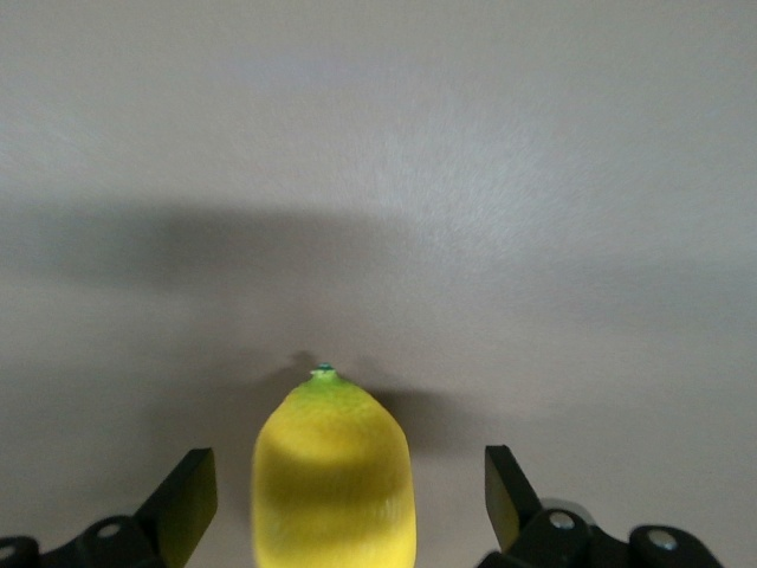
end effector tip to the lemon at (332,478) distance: 1.0 inches
